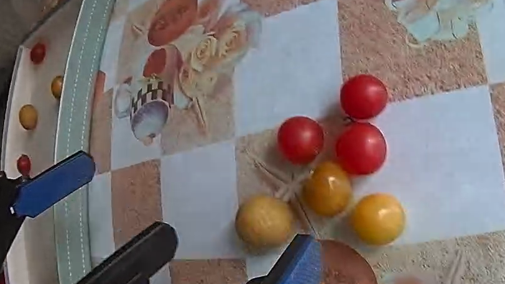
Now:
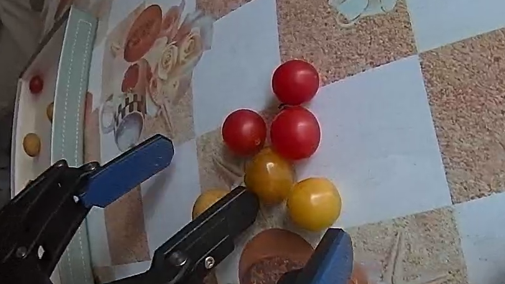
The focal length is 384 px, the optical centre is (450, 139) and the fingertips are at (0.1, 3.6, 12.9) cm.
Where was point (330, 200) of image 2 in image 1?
[397, 216]
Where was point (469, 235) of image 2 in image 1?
out of view
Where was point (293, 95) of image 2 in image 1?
[363, 110]
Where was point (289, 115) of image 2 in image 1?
[357, 130]
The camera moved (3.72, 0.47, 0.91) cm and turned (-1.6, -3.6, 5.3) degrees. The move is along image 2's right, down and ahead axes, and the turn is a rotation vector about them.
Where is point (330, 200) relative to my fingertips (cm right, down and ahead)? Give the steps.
Same point in image 1: (397, 216)
Lens distortion: small
With the camera's turn undone = (397, 216) rotated by (1.6, 3.6, -5.3) degrees = (428, 208)
Disparity in x = 428 - 330 = 98 px
Pixels from centre = 428 - 450 = -22 px
Depth = (focal length * move right - pixels from centre * move ahead) / disparity = (384 * 3.72 - (-22) * 0.91) / 98 = (1428.48 - (-20.02)) / 98 = 1448.5 / 98 = 14.8 cm
Right of the camera ≈ -4.8 cm
Down from the camera ≈ 2.5 cm
From the fingertips = (right, down, depth) - fingertips = (-4.8, 2.5, 14.8) - (0.1, 3.6, 12.9) = (-4.9, -1.1, 1.9) cm
Between the fingers? no
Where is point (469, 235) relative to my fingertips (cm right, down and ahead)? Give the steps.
Same point in image 1: out of view, so can't triangulate
Depth ≈ 13.8 cm
Right of the camera = (x - centre x) * depth / focal length = (469 - 450) * 13.8 / 384 = 0.7 cm
Down from the camera = (y - centre y) * depth / focal length = (235 - 139) * 13.8 / 384 = 3.5 cm
From the fingertips = (right, down, depth) - fingertips = (0.7, 3.5, 13.8) - (0.1, 3.6, 12.9) = (0.6, -0.1, 0.9) cm
Between the fingers? maybe
